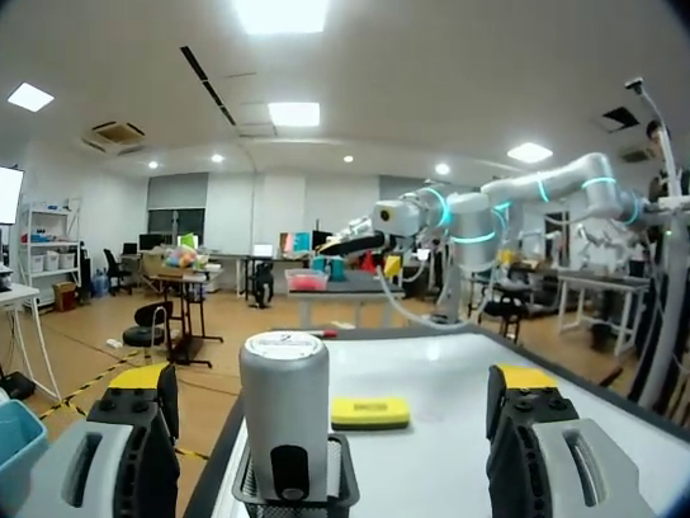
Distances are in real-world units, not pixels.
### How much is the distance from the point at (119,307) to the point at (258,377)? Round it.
Approximately 4.3 m.

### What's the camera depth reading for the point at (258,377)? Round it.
Approximately 0.1 m.

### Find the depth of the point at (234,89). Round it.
Approximately 2.2 m.

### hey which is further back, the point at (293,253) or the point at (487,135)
The point at (293,253).

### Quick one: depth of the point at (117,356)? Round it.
Approximately 1.6 m.

